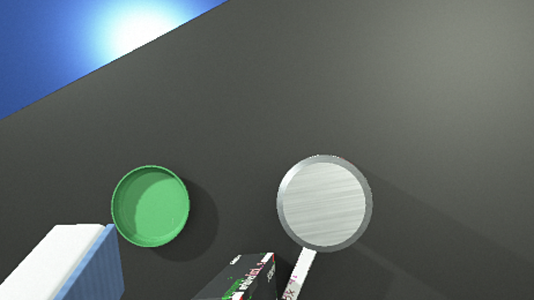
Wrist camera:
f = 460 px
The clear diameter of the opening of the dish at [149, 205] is 6.4 cm.
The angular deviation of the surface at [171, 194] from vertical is 90°.
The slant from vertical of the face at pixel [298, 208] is 90°.
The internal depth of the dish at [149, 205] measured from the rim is 1.0 cm.
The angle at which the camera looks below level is 80°.
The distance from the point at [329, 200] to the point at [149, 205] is 20.6 cm.
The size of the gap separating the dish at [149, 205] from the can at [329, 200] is 9.1 cm.
